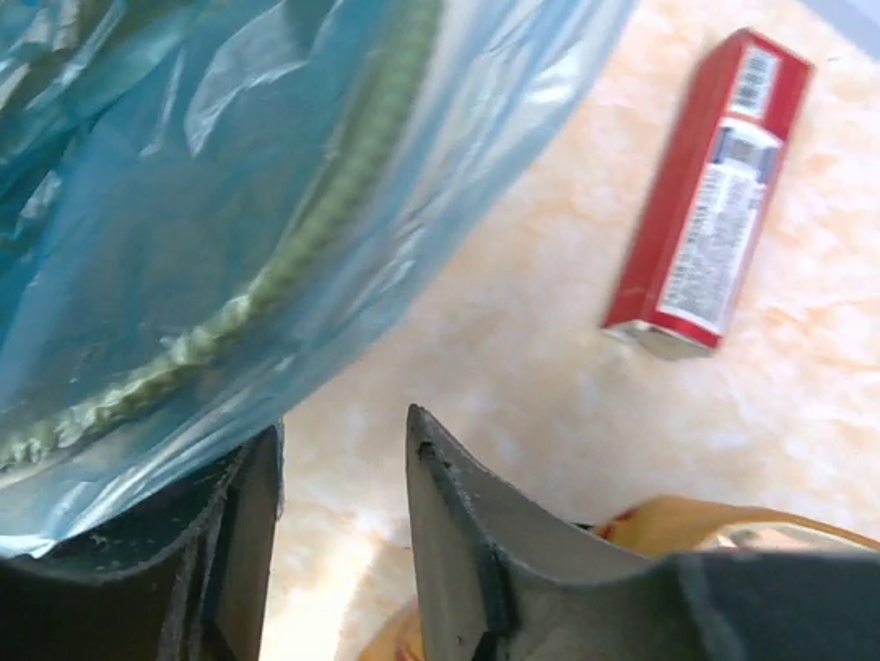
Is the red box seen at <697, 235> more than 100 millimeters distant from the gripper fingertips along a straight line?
yes
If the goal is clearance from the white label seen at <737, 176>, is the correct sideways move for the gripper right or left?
left
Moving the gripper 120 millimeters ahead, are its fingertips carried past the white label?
no
